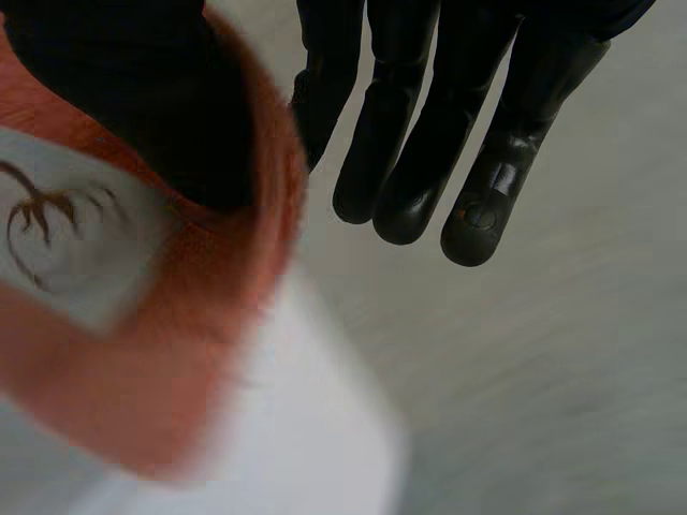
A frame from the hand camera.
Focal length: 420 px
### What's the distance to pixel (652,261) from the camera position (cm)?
around 52.8 centimeters

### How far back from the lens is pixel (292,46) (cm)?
around 61.3 centimeters

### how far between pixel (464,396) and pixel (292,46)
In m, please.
around 0.585 meters

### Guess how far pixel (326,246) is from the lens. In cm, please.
around 67.0 centimeters

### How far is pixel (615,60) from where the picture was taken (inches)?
around 19.4 inches

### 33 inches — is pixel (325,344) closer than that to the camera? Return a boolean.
true

